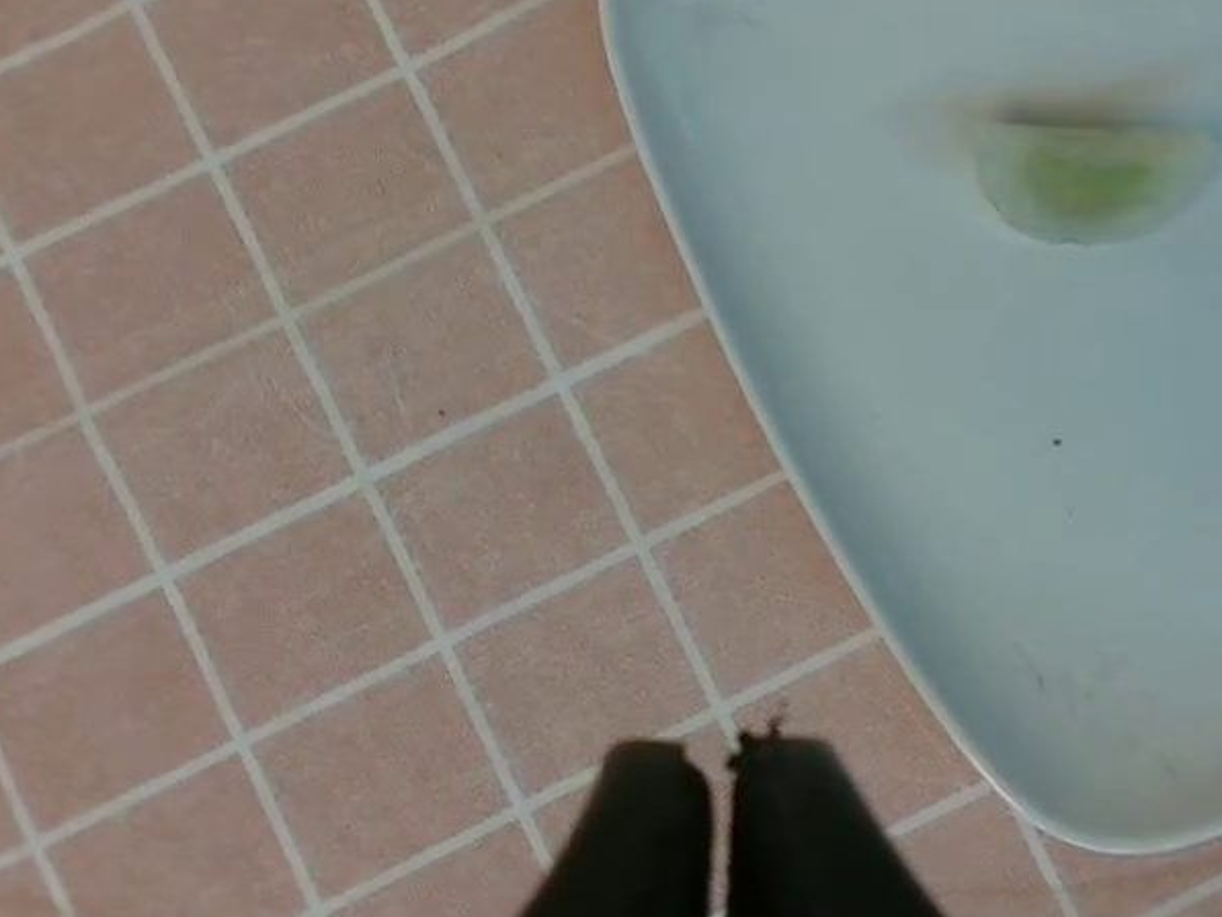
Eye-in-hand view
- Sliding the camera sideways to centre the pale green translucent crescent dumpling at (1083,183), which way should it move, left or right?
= right
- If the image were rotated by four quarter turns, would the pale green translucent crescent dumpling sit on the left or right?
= right
